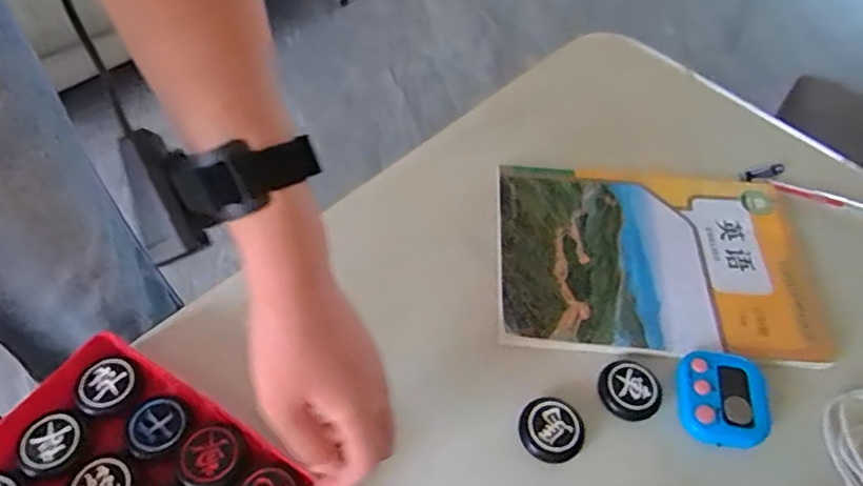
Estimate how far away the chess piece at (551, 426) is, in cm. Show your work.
Opposite edges: (517, 430), (585, 430)
True size ≈ 4.7 cm
Size in the image = 585 - 517 = 68 px
Focal length ≈ 640 px
Depth = focal length · true size / size in the image = 640 · 4.7 / 68 = 44.2 cm
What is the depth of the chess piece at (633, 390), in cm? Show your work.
Opposite edges: (597, 389), (662, 389)
True size ≈ 4.7 cm
Size in the image = 662 - 597 = 65 px
Depth = focal length · true size / size in the image = 640 · 4.7 / 65 = 46.3 cm
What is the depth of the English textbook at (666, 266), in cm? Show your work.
Opposite edges: (498, 253), (810, 275)
True size ≈ 25.9 cm
Size in the image = √((810 - 498)² + (275 - 253)²) = 313 px
Depth = focal length · true size / size in the image = 640 · 25.9 / 313 = 53.0 cm
